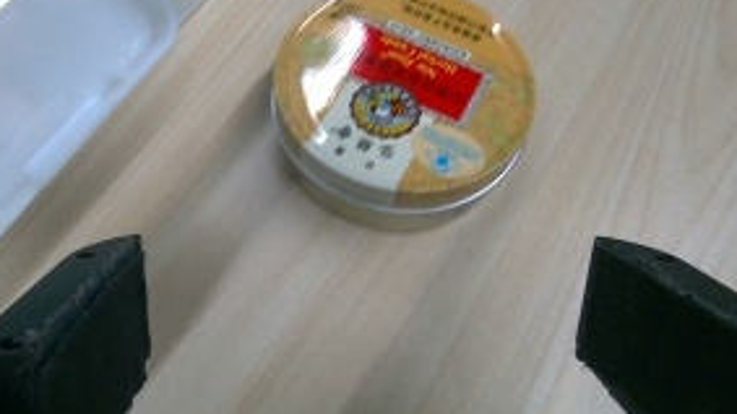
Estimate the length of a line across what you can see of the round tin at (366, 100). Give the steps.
Actual size: about 6.8 cm
Endpoints: (274, 100), (532, 100)
Size in pixels = 532 - 274 = 258 px
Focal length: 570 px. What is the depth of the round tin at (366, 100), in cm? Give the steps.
Depth = focal length * actual size / size in pixels = 570 * 6.8 / 258 = 15.0 cm
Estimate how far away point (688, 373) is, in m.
0.07
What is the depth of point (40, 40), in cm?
10.4
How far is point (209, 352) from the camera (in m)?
0.14
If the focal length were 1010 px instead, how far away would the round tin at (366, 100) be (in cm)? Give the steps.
Depth = focal length * actual size / size in pixels = 1010 * 6.8 / 258 = 26.6 cm
